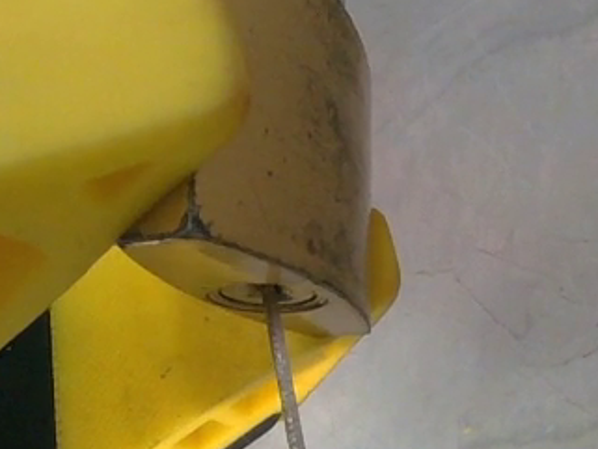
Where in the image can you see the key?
(297, 448)

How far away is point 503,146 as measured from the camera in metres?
0.338

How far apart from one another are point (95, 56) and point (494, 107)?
0.316 m

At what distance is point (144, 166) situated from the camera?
0.064 meters

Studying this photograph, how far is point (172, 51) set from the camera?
0.215ft

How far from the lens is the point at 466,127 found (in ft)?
1.213

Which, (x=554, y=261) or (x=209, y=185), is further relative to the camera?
(x=554, y=261)

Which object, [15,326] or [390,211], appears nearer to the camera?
[15,326]

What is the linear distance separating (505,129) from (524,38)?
0.160ft

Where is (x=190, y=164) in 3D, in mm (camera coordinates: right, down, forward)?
(-10, -5, 67)

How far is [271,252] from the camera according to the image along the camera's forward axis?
7.4cm

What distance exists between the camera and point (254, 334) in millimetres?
108

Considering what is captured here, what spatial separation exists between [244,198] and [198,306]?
1.72 inches

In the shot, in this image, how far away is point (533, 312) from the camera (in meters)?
0.281

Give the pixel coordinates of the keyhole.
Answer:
[269,295]

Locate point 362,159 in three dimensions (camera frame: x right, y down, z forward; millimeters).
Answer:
(8, -8, 96)

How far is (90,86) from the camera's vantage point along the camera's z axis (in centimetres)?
6.2

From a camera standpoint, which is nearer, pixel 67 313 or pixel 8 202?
pixel 8 202

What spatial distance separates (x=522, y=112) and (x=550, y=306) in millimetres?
101
